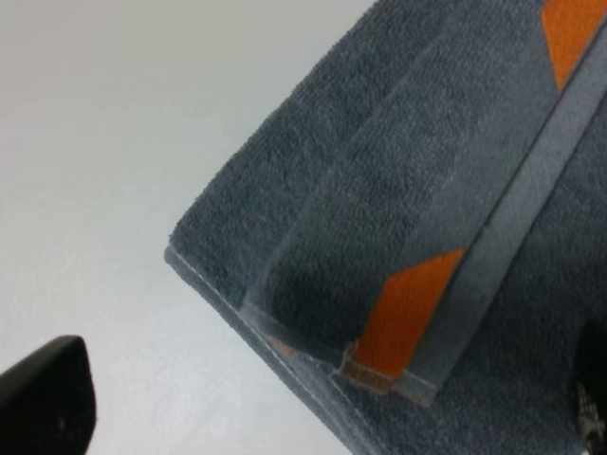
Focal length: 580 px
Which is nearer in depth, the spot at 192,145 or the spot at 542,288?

the spot at 542,288

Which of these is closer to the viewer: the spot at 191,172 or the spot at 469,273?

the spot at 469,273

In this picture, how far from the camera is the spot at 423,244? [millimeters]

~185 mm

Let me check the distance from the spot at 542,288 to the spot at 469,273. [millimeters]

~24 mm

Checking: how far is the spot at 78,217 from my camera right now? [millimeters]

~254 mm

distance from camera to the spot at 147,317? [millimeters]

~245 mm

